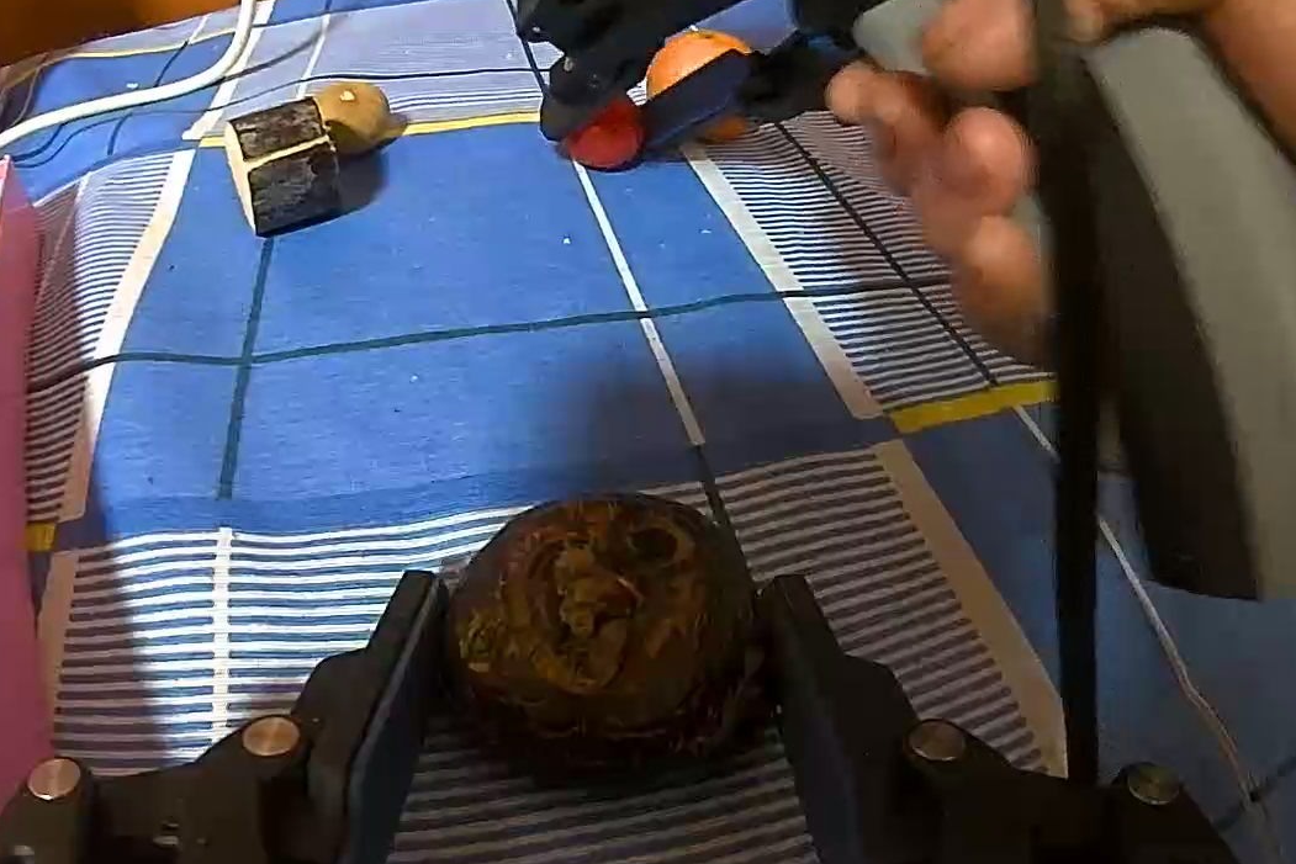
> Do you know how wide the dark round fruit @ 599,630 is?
0.045 m or so.
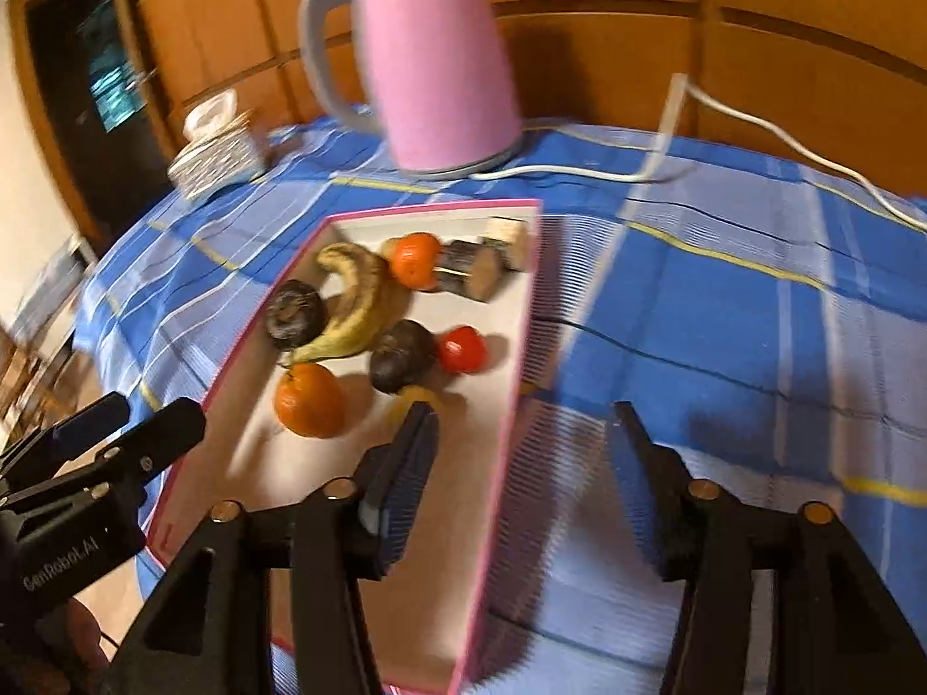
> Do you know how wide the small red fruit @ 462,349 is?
0.026 m or so.
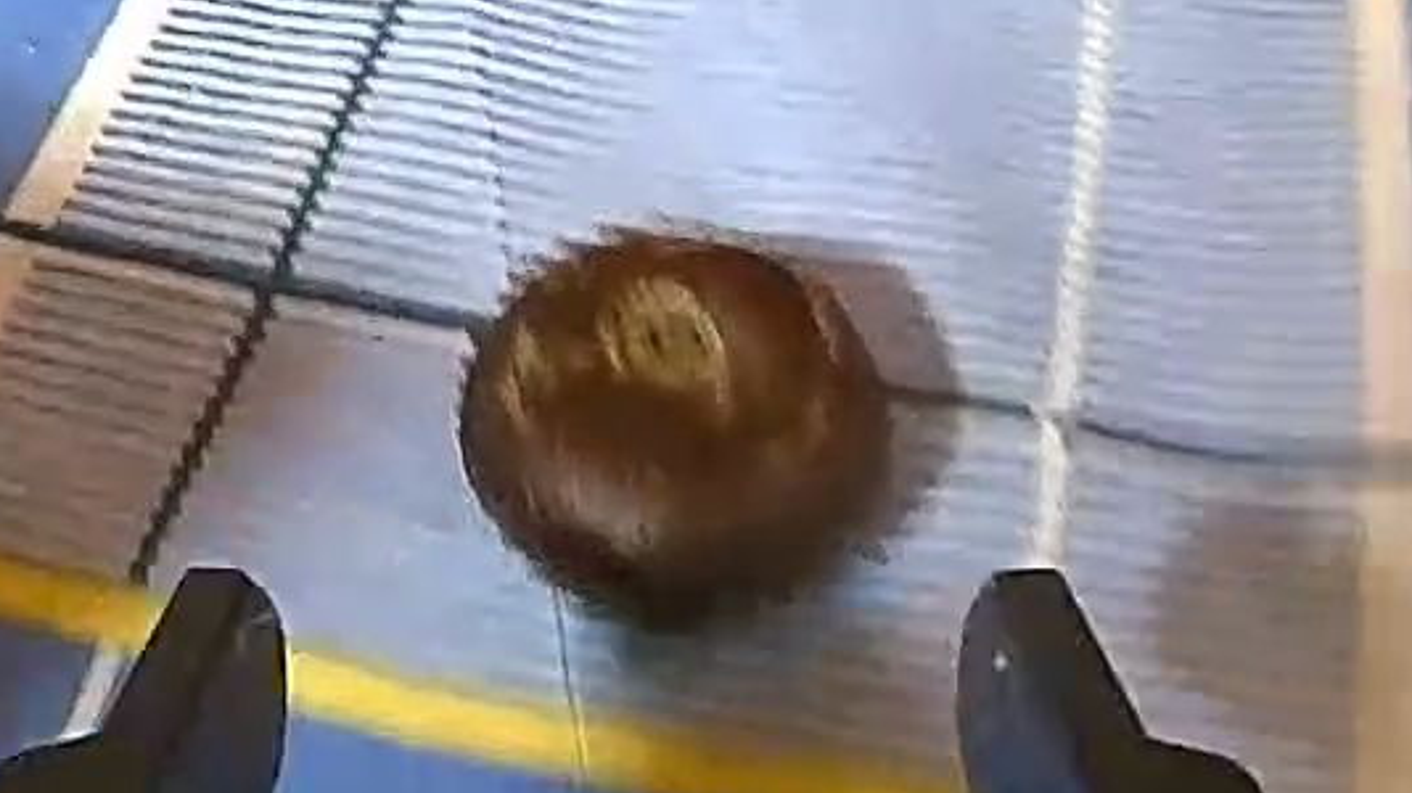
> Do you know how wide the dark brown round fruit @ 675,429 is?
0.041 m or so.
